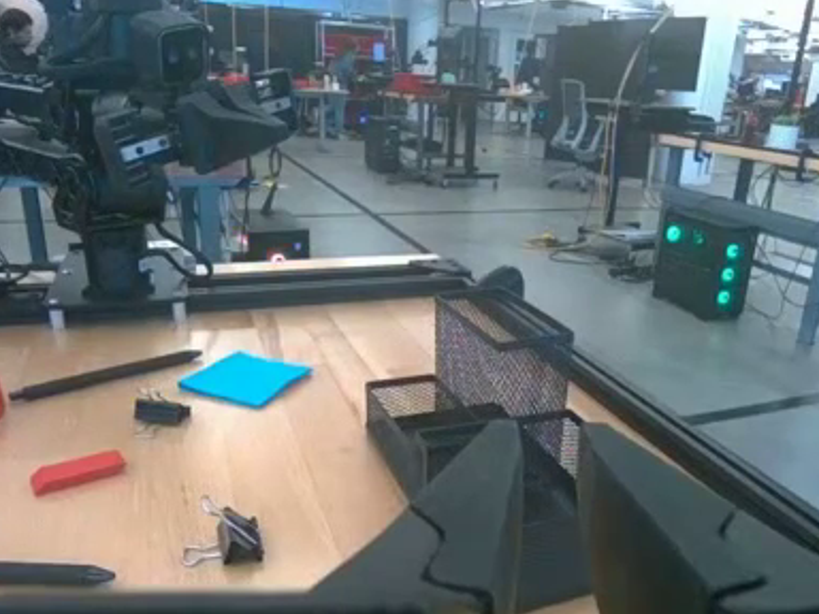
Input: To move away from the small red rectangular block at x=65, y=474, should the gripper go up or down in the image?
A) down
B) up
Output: B) up
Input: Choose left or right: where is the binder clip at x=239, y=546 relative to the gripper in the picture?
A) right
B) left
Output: B) left
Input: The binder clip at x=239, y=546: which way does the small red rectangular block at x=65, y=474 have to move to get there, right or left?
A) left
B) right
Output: B) right
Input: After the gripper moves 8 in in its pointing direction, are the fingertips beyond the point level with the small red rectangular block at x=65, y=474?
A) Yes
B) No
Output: B) No
